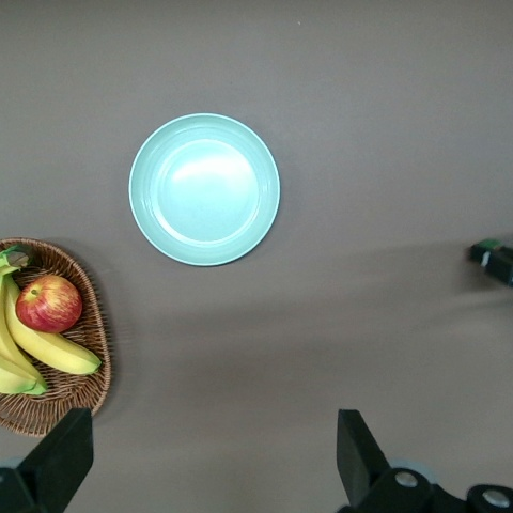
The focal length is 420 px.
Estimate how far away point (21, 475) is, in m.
0.110
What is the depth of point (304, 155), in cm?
55.9
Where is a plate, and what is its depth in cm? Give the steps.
Position in the image: (204, 179)
Endpoints: (204, 113), (204, 265)
Size in pixels = 265 − 113 = 152 px
Actual size ≈ 19.9 cm
Depth = focal length × actual size / size in pixels = 420 × 19.9 / 152 = 55.0 cm
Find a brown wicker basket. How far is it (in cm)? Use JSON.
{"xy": [31, 416], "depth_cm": 59.2}
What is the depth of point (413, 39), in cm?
54.0
